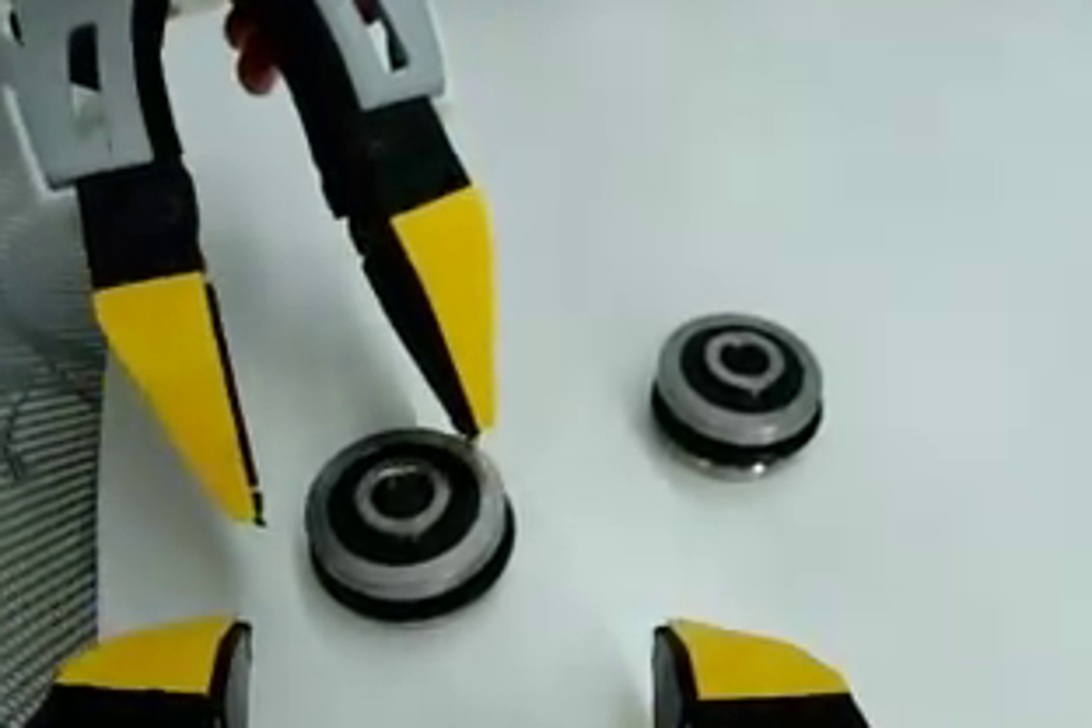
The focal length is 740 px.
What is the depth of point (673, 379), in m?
0.168
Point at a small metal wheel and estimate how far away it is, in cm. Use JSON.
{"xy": [411, 523], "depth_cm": 14.3}
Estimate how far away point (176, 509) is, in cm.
17.0
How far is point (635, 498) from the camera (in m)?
0.163
